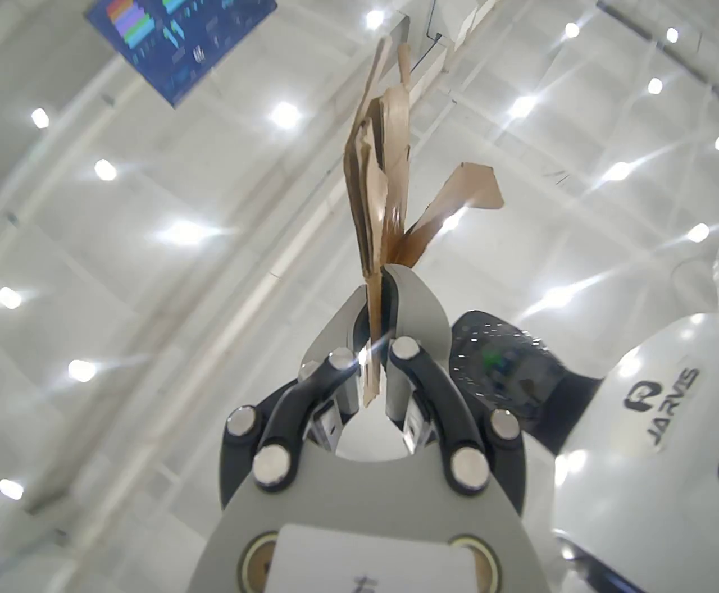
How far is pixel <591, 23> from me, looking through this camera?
Approx. 3.95 m
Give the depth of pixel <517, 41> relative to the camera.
Approx. 4.00 m
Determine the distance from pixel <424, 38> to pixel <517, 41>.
Approx. 1.70 m
